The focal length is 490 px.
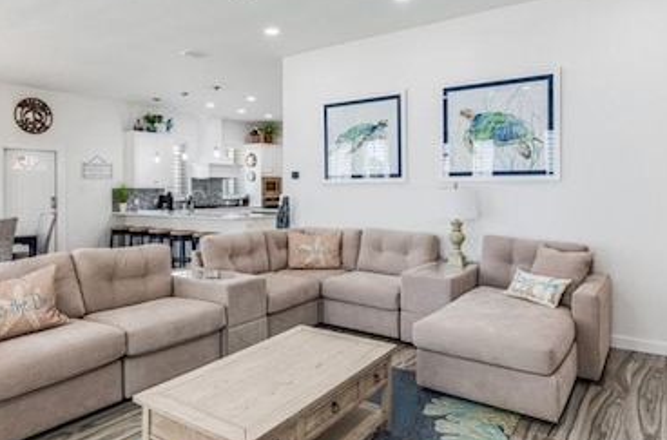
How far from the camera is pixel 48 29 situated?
4598 millimetres

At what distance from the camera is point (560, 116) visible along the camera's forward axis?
4.17m

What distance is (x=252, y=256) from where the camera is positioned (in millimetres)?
4719

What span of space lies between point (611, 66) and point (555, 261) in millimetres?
1624

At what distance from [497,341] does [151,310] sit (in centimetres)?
218

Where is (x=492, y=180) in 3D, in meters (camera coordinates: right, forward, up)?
(1.42, 4.53, 0.38)

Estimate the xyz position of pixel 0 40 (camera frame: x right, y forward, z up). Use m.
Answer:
(-3.59, 4.89, 1.93)

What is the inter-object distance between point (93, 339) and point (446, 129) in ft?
11.6

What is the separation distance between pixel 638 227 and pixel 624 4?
1735 millimetres

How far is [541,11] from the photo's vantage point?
165 inches

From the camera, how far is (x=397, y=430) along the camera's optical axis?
9.01 feet

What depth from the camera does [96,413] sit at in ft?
9.29

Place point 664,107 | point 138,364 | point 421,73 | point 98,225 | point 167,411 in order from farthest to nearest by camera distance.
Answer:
1. point 98,225
2. point 421,73
3. point 664,107
4. point 138,364
5. point 167,411

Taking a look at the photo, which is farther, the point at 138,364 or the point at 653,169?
the point at 653,169

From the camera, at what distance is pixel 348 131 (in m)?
5.40

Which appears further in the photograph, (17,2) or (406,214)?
(406,214)

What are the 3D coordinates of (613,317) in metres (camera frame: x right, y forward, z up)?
(2.18, 4.08, -0.75)

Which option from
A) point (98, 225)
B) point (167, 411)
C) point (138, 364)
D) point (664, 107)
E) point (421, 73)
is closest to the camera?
point (167, 411)

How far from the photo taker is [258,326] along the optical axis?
3789mm

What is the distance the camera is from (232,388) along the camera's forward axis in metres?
2.15

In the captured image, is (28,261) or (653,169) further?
(653,169)

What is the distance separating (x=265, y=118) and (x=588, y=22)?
7.90m

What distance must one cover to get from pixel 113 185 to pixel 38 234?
2252mm
